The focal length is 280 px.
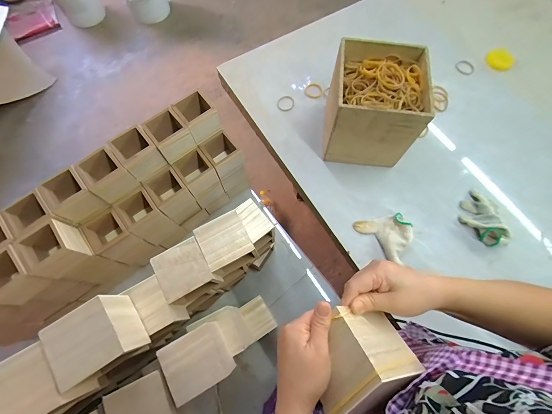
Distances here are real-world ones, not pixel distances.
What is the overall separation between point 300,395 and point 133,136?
28.02 inches

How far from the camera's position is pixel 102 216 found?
76.6cm

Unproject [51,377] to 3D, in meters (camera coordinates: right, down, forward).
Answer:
(-0.298, 0.227, 0.375)

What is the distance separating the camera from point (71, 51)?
2076 millimetres

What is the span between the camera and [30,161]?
171.3 cm

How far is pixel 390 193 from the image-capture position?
79.7 cm

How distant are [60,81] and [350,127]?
2.186 m

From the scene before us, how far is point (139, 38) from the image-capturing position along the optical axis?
2137mm

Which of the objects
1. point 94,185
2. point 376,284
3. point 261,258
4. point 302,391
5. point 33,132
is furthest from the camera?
point 33,132

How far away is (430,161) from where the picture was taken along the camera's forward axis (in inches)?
33.58

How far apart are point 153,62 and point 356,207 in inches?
80.30

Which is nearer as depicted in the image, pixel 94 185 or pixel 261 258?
pixel 94 185

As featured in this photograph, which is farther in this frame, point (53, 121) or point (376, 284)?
point (53, 121)

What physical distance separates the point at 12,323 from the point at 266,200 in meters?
1.111

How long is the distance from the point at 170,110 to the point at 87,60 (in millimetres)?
1876

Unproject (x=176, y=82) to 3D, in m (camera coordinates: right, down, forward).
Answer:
(-0.715, -0.898, 2.034)

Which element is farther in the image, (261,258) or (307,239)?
(307,239)

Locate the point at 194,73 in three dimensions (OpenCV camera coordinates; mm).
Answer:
(-586, -962, 2035)

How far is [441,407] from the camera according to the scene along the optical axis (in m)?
0.248

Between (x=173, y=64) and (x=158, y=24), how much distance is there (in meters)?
0.392

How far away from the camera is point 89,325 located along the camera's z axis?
0.393 metres

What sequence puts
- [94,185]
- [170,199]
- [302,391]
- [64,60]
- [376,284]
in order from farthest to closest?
1. [64,60]
2. [170,199]
3. [94,185]
4. [376,284]
5. [302,391]

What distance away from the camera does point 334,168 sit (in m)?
0.803
